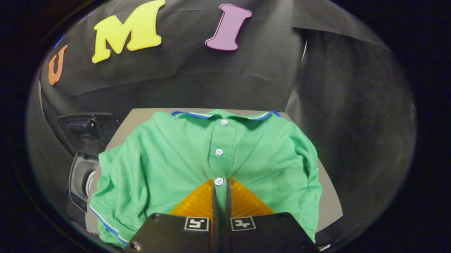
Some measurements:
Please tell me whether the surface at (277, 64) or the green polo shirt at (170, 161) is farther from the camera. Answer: surface at (277, 64)
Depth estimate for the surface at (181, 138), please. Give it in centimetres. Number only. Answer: 16.5
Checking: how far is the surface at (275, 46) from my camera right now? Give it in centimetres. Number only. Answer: 43.9
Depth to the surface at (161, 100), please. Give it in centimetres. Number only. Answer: 58.6
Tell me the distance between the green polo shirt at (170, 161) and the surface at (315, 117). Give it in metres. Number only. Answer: 0.564
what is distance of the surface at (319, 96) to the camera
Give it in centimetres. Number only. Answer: 42.7
